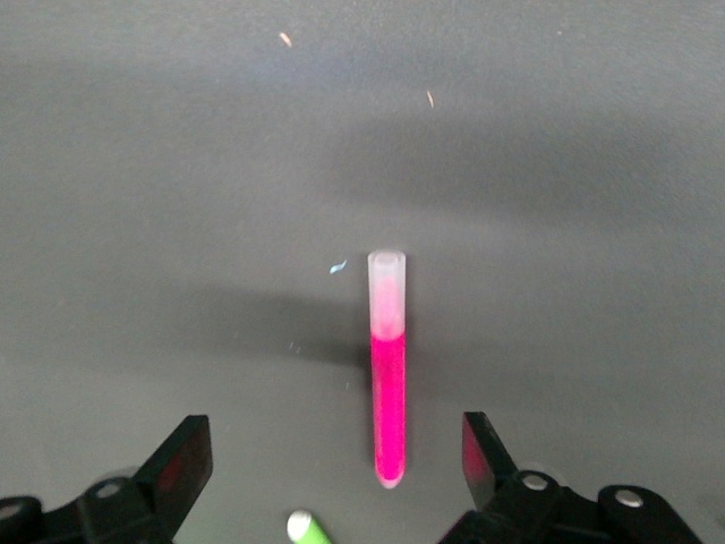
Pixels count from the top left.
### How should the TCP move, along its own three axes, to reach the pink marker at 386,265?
2 centimetres to the right, 7 centimetres up and 2 centimetres forward

